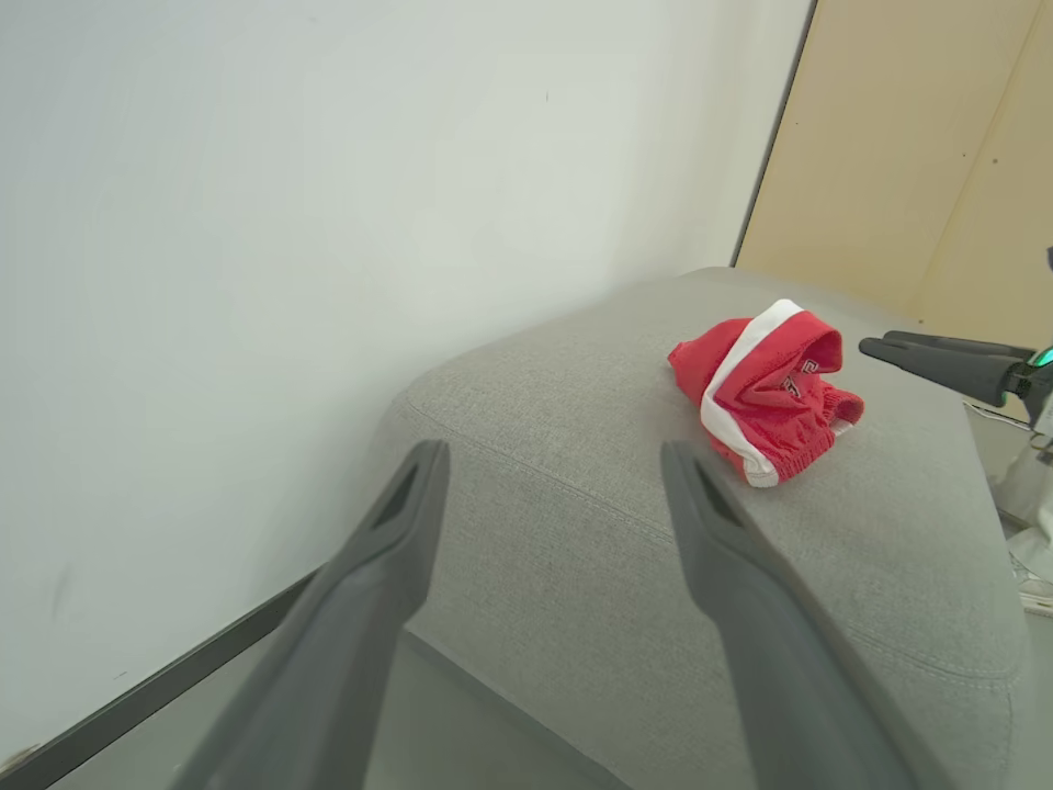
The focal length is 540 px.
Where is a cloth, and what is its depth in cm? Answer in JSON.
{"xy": [773, 415], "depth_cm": 37.6}
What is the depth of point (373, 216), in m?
0.50
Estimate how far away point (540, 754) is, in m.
0.51
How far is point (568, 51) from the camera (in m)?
0.63
